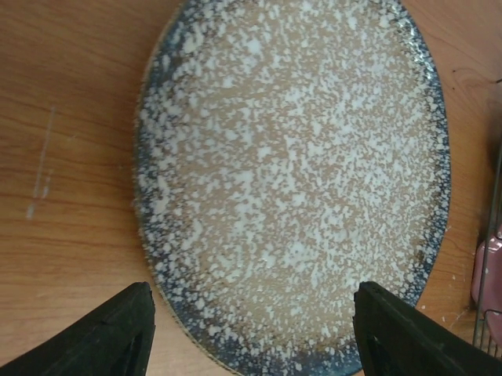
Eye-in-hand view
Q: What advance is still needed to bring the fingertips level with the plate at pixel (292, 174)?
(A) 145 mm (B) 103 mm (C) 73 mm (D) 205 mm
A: B
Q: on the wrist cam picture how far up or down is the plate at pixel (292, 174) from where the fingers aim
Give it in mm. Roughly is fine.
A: Up 1 mm.
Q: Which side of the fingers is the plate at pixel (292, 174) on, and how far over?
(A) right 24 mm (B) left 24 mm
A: A
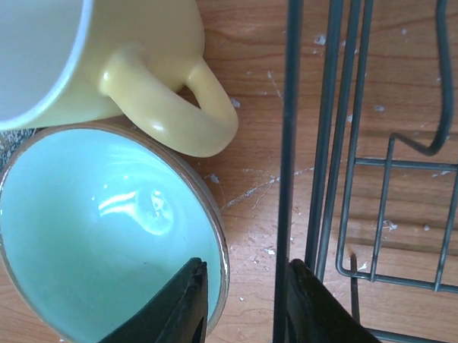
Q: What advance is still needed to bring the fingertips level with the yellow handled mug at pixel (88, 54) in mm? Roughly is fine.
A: 6 mm.
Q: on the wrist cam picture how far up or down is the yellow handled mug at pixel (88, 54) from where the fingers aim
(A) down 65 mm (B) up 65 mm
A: B
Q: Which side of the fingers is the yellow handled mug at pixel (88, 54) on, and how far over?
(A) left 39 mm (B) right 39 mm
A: A
